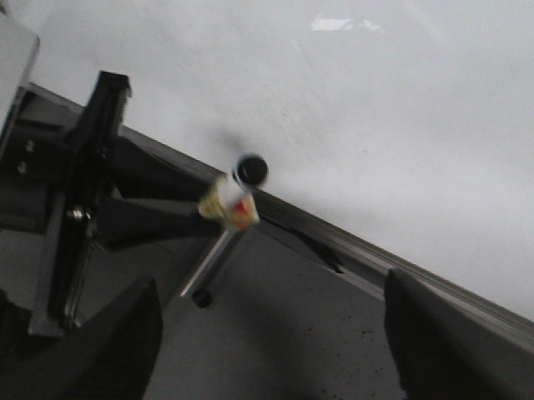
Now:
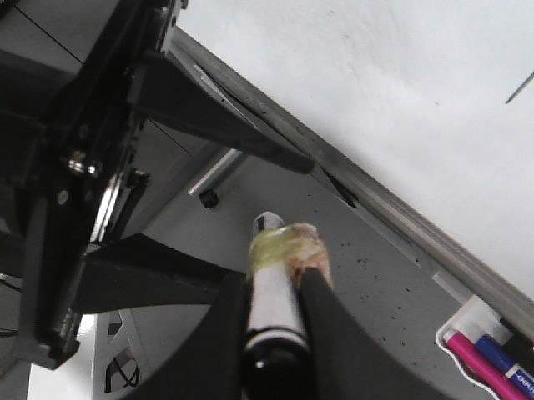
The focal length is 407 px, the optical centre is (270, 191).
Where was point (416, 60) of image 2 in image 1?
[341, 121]
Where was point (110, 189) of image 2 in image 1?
moved
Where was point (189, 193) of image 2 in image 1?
[181, 296]
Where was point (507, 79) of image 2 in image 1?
[410, 120]
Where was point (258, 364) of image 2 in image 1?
moved
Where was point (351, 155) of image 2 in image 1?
[312, 210]
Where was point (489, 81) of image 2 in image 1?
[397, 124]
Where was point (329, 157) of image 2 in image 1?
[294, 217]
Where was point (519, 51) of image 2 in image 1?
[411, 97]
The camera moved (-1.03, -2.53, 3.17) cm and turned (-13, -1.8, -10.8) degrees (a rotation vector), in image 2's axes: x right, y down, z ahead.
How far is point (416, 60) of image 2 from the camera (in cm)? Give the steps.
Match in image 1: (341, 121)
Lens distortion: small
Without the rotation = (341, 121) rotated by (13, 1.8, 10.8) degrees = (381, 37)
Parallax in x = 381 − 416 = -35 px
Pixels from centre = 381 − 270 = 111 px
Depth = (focal length × move right − pixels from centre × move ahead) ÷ parallax = (407 × (-1.03) − 111 × 3.17) ÷ (-35) = (-419.21 − 351.87) ÷ (-35) = -771.08 ÷ (-35) = 22.0 cm
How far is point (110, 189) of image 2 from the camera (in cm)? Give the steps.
Match in image 1: it moved, so can't triangulate
Estimated depth ≈ 17.2 cm
